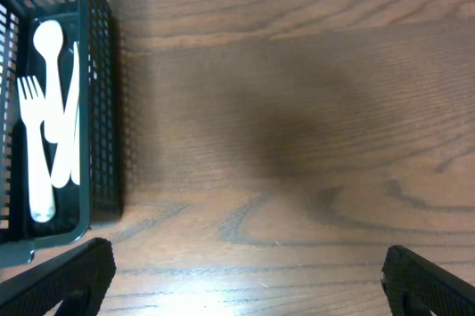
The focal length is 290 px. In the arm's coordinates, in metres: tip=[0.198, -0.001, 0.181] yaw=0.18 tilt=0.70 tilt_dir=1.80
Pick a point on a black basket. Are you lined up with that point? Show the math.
Black basket: pixel (4, 235)
Spot straight below the gripper: (254, 247)
Offset right in the image ≈ -0.233 m
Offset up in the image ≈ 0.009 m
Image right, in the arm's axes = (cos(yaw), sin(yaw)) = (cos(0.18), sin(0.18)) = (0.984, 0.179)
Image up, in the arm's axes = (-sin(yaw), cos(yaw)) = (-0.179, 0.984)
Move = offset right × image right + offset up × image up = -0.233 × (0.984, 0.179) + 0.009 × (-0.179, 0.984) = (-0.231, -0.033) m
Goal = tip + move = (0.198, -0.001) + (-0.231, -0.033) = (-0.033, -0.034) m
Length of the move = √((-0.231)² + (-0.033)²) = 0.233 m
Lined up (within 0.02 m)? 0.233 ≥ 0.02, so no
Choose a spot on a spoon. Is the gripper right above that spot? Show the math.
Spoon: pixel (47, 38)
Spot straight below the gripper: (254, 247)
Offset right in the image ≈ -0.241 m
Offset up in the image ≈ 0.233 m
Image right, in the arm's axes = (cos(yaw), sin(yaw)) = (cos(0.18), sin(0.18)) = (0.984, 0.179)
Image up, in the arm's axes = (-sin(yaw), cos(yaw)) = (-0.179, 0.984)
Move = offset right × image right + offset up × image up = -0.241 × (0.984, 0.179) + 0.233 × (-0.179, 0.984) = (-0.279, 0.186) m
Goal = tip + move = (0.198, -0.001) + (-0.279, 0.186) = (-0.081, 0.185) m
Length of the move = √((-0.279)² + 0.186²) = 0.335 m
Lined up (within 0.02 m)? 0.335 ≥ 0.02, so no
